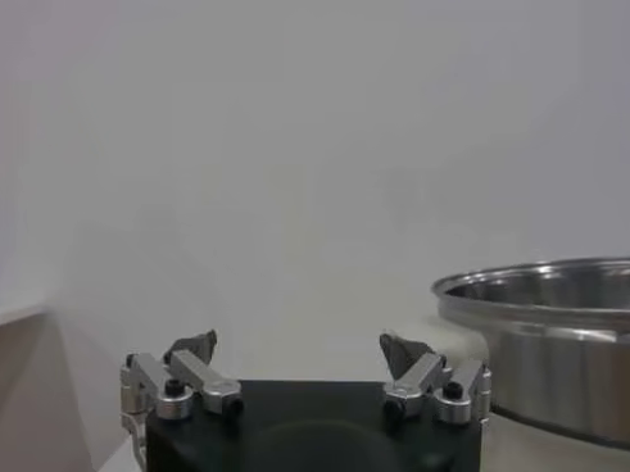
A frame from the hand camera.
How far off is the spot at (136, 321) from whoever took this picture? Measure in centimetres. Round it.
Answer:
69 centimetres
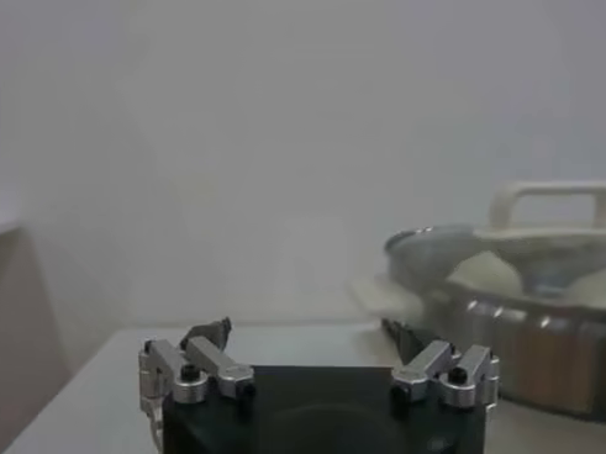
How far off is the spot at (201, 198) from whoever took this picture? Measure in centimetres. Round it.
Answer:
70 centimetres
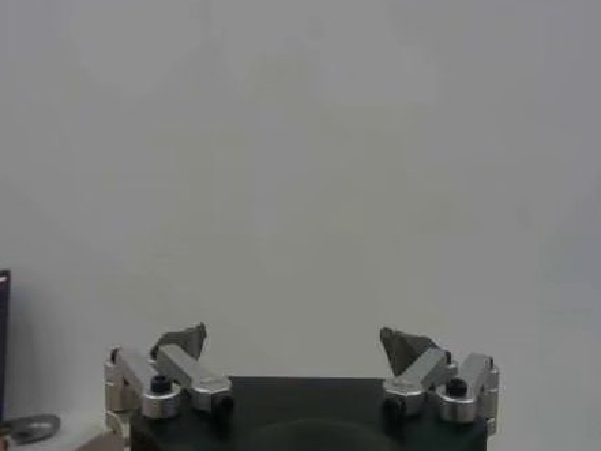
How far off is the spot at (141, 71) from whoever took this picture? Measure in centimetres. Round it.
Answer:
73 centimetres
